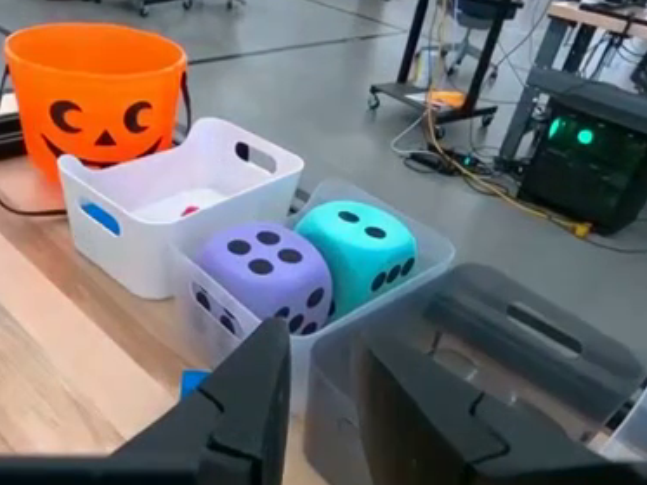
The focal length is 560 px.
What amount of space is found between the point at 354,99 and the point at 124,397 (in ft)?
11.621

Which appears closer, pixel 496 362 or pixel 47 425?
pixel 47 425

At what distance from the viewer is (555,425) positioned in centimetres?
42.5

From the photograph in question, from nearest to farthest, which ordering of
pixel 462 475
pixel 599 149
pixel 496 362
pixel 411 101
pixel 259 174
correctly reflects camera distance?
pixel 462 475 → pixel 496 362 → pixel 259 174 → pixel 599 149 → pixel 411 101

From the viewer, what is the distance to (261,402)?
0.071 m

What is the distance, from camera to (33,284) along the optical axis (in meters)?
0.441

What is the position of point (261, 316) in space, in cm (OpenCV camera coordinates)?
(-4.1, 4.8, 36.6)

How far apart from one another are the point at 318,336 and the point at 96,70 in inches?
17.65

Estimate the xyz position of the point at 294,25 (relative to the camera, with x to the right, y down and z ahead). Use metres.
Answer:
(-0.272, -1.936, 5.048)

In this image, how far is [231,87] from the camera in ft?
11.606

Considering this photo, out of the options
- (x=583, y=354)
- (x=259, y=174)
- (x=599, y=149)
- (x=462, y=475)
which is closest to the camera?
(x=462, y=475)

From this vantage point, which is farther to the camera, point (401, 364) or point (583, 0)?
point (583, 0)

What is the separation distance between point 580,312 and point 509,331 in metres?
1.895

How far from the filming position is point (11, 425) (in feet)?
1.090

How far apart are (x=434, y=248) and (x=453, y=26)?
3745 mm

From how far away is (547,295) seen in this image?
2218mm

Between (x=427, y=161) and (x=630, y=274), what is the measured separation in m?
1.096

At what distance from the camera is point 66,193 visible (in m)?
0.462

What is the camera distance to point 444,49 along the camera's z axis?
3.756 metres

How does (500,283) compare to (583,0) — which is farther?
(583,0)

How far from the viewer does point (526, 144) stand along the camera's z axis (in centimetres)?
314.5

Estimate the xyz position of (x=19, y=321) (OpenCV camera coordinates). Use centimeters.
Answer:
(-22.9, 6.0, 40.5)

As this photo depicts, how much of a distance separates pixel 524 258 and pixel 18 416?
2.319 meters
